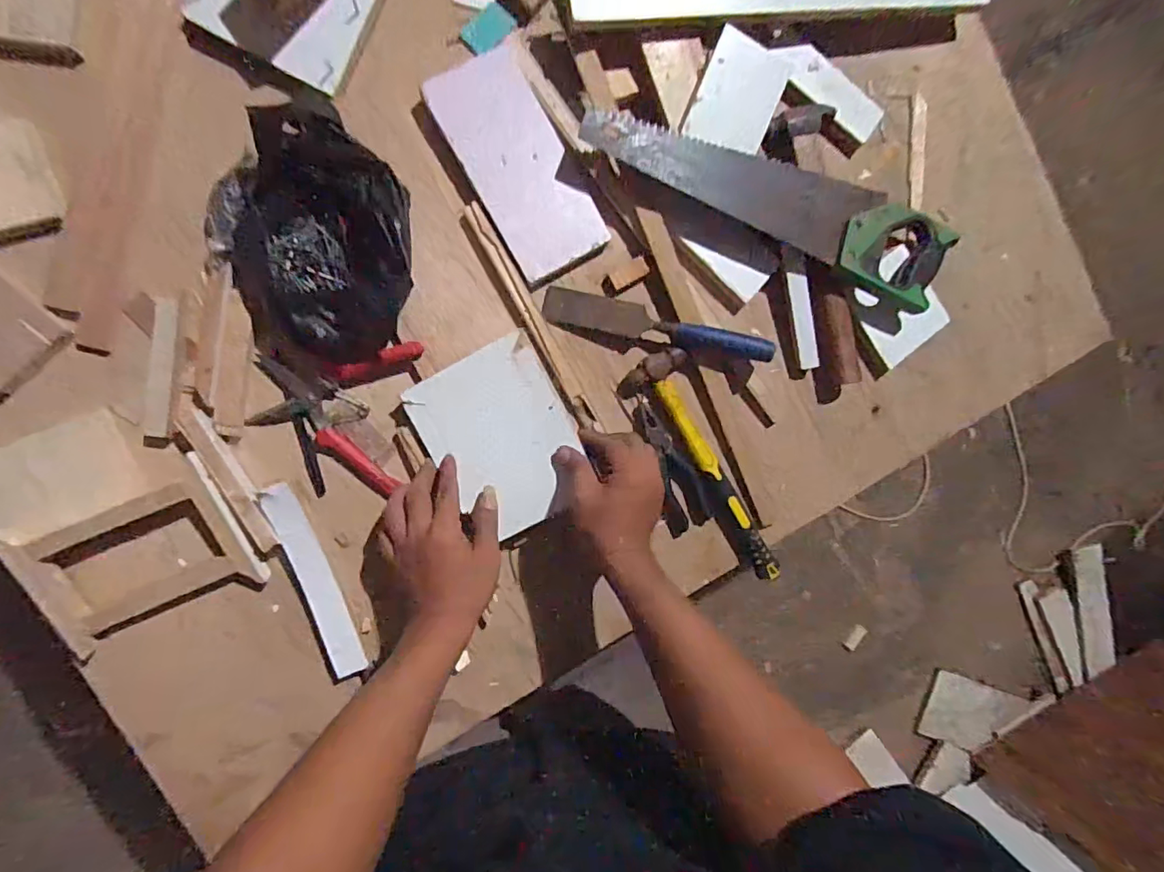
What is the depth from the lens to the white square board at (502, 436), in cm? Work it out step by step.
Edges: (459, 360), (549, 518)
True span across the view ≈ 18.2 cm
Apparent span = √((549 - 459)² + (518 - 360)²) = 182 px
Focal length ≈ 530 px
Depth = focal length · true span / apparent span = 530 · 18.2 / 182 = 53.0 cm
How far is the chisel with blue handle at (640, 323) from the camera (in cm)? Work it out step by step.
Edges: (543, 303), (775, 353)
True span across the view ≈ 25.3 cm
Apparent span = √((775 - 543)² + (353 - 303)²) = 237 px
Depth = focal length · true span / apparent span = 530 · 25.3 / 237 = 56.6 cm
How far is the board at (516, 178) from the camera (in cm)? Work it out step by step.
Edges: (463, 62), (569, 269)
True span across the view ≈ 23.7 cm
Apparent span = √((569 - 463)² + (269 - 62)²) = 233 px
Depth = focal length · true span / apparent span = 530 · 23.7 / 233 = 53.9 cm
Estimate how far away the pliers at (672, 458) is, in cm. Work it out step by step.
Edges: (641, 396), (685, 532)
True span across the view ≈ 16.3 cm
Apparent span = √((685 - 641)² + (532 - 396)²) = 143 px
Depth = focal length · true span / apparent span = 530 · 16.3 / 143 = 60.4 cm
